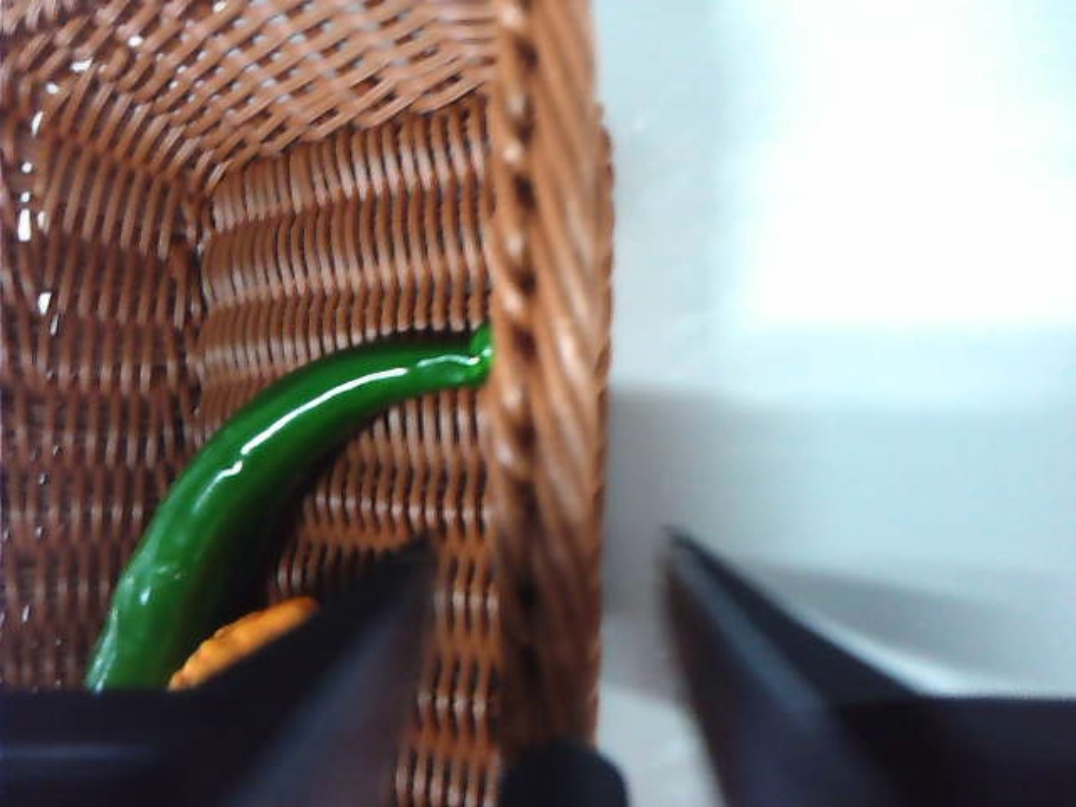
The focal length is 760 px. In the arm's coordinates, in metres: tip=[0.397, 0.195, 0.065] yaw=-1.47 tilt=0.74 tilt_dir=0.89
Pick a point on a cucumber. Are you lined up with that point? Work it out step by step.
Cucumber: pixel (253, 488)
Going straight down, the gripper lands at: (650, 537)
Offset right in the picture: about -0.084 m
Offset up in the picture: about 0.010 m
Picture right, in the arm's axes = (cos(yaw), sin(yaw)) = (cos(-1.47), sin(-1.47)) = (0.101, -0.995)
Picture up, in the arm's axes = (-sin(yaw), cos(yaw)) = (0.995, 0.101)
Move = offset right * picture right + offset up * picture up = -0.084 * (0.101, -0.995) + 0.010 * (0.995, 0.101) = (0.001, 0.085) m
Target = tip + move = (0.397, 0.195) + (0.001, 0.085) = (0.398, 0.280) m
Distance to move = sqrt(0.001^2 + 0.085^2) = 0.085 m
Lined up (within 0.02 m)? 0.085 >= 0.02, so no
